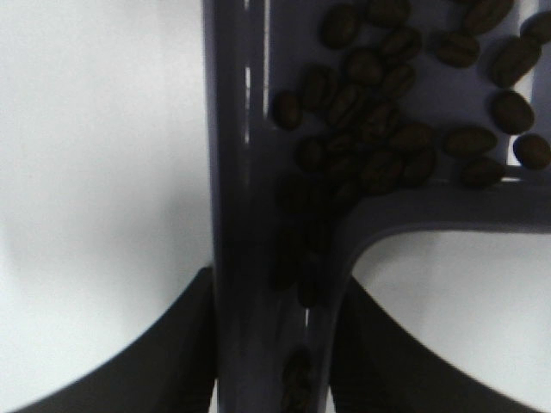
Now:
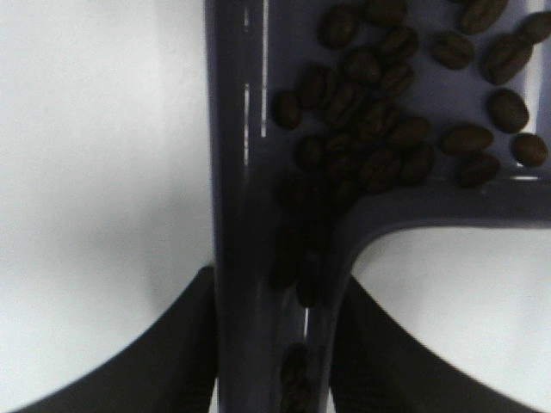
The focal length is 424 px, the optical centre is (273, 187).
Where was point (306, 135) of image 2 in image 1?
moved
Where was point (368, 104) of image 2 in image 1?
moved
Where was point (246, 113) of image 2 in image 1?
moved
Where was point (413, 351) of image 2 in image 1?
on the gripper
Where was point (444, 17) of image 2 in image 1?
moved
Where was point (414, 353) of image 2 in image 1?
on the gripper
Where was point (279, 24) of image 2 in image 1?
moved
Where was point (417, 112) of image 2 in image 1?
moved
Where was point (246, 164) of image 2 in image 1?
moved
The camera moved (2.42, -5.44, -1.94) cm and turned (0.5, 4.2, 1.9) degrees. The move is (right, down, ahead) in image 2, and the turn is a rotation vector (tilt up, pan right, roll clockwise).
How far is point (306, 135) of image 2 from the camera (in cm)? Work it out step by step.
In image 1: it moved, so can't triangulate
Depth ~ 10.9 cm
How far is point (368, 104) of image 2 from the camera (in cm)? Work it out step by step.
In image 1: it moved, so can't triangulate
Depth ~ 10.3 cm
